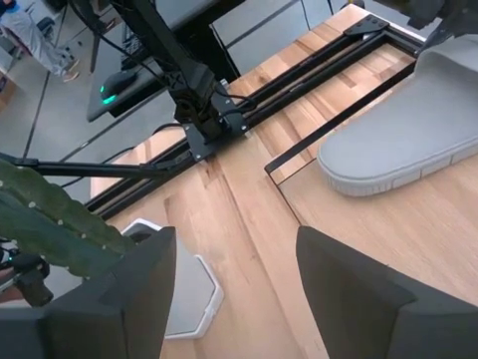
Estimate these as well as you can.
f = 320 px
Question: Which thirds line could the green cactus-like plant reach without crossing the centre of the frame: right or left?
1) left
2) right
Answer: 1

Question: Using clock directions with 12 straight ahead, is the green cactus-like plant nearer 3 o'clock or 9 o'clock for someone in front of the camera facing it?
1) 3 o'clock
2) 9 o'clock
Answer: 1

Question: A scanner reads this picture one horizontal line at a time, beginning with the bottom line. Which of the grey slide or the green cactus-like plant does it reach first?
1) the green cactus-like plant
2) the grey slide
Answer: 1

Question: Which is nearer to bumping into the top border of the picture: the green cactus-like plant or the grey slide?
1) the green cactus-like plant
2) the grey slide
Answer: 2

